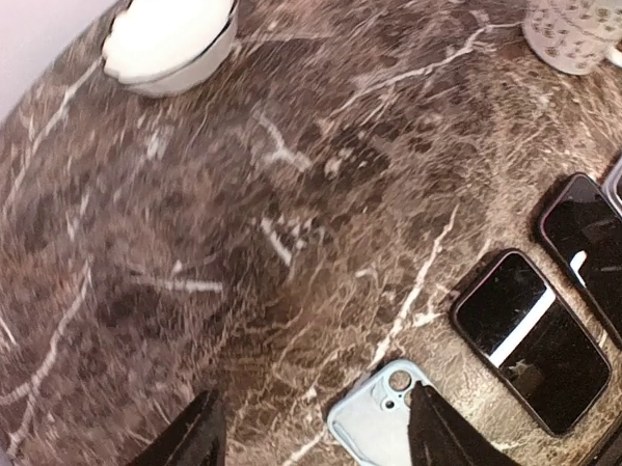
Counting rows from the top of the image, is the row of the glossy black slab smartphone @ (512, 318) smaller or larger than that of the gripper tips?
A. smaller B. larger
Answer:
A. smaller
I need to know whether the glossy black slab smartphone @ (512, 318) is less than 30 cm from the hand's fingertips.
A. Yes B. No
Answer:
A. Yes
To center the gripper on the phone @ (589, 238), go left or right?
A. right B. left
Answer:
A. right
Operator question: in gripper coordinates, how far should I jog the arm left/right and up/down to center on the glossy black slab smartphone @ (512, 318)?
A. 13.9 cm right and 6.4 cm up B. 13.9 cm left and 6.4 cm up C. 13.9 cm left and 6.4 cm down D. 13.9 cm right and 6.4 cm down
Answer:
D. 13.9 cm right and 6.4 cm down
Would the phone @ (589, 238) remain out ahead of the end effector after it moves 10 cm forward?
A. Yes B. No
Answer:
A. Yes
